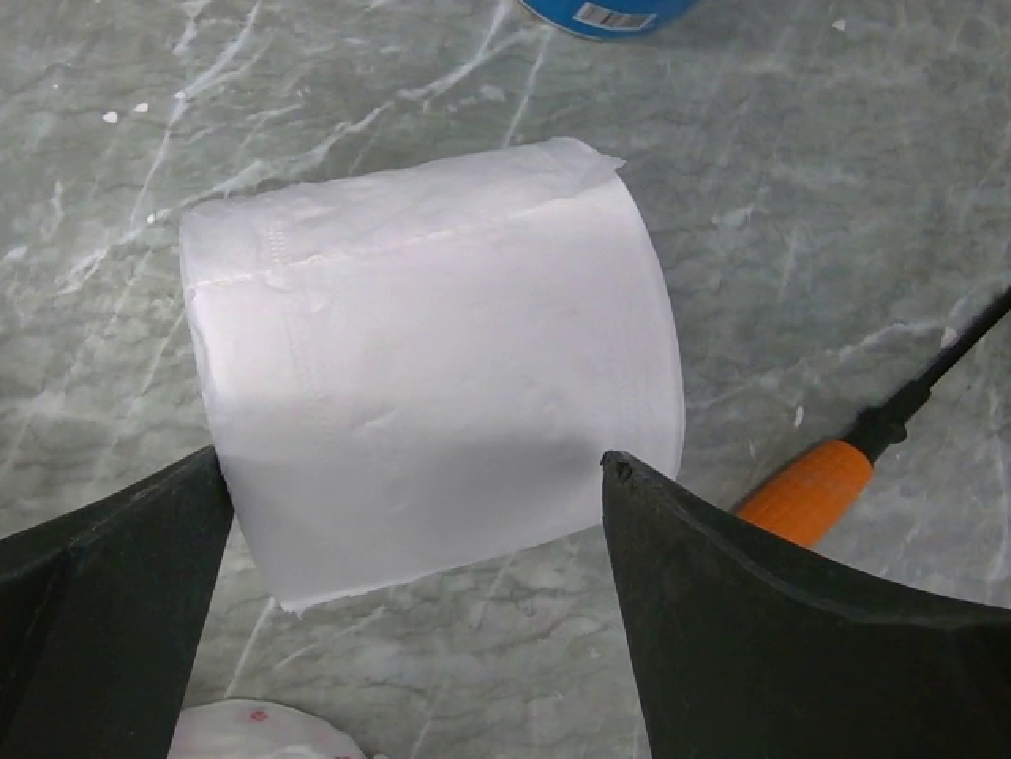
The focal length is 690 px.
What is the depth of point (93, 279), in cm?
23.4
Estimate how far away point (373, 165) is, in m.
0.244
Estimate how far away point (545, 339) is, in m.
0.145
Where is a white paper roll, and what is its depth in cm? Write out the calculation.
Location: (430, 320)
Endpoints: (207, 415), (670, 312)
Size in pixels = √((670 − 207)² + (415 − 312)²) = 474 px
True size ≈ 10.1 cm
Distance = focal length × true size ÷ size in pixels = 690 × 10.1 ÷ 474 = 14.7 cm
